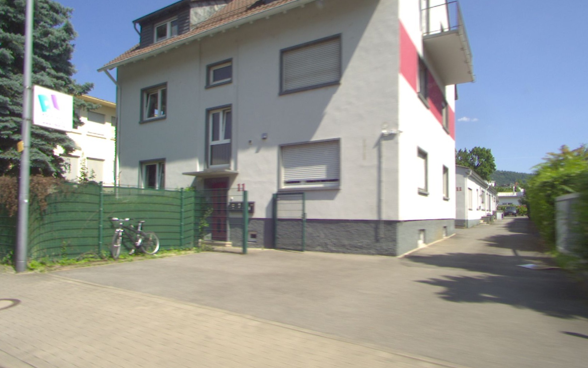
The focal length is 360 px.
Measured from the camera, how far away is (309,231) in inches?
429

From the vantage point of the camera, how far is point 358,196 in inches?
400

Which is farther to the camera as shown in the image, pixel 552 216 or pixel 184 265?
pixel 552 216

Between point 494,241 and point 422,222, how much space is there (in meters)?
5.59

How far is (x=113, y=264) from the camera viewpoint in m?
8.28

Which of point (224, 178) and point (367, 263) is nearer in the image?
point (367, 263)

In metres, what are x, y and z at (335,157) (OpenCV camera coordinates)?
(1.26, -0.75, 10.73)

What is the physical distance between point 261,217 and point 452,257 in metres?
5.94

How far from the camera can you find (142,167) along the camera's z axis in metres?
15.5

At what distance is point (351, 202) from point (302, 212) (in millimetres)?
1597

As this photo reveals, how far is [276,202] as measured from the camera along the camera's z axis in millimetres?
11467

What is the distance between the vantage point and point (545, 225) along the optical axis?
12.5m

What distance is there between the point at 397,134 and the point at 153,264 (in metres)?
6.93

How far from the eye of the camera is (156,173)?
53.6 feet

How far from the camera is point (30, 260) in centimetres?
765

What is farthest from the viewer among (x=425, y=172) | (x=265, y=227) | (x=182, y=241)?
(x=425, y=172)

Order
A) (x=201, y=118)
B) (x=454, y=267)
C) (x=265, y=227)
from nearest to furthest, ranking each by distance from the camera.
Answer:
(x=454, y=267) < (x=265, y=227) < (x=201, y=118)

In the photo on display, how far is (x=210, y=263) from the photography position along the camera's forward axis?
8503 mm

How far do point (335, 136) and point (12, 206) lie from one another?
8.18 metres

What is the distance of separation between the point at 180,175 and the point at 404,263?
9.33 meters

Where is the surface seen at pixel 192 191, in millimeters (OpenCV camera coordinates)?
(-3644, 257, 12884)

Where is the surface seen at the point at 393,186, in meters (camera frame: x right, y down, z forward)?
(2.68, 0.08, 9.64)

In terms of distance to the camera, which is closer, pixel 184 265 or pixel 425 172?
pixel 184 265
